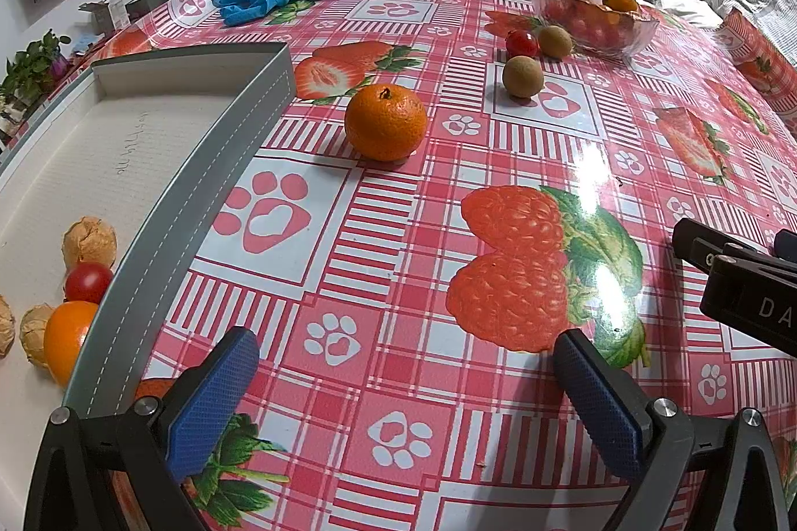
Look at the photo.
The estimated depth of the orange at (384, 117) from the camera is 14.3 cm.
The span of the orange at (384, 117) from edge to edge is 3.6 cm.
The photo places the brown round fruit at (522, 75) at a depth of 18.4 cm.
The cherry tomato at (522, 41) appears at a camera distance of 21.7 cm.
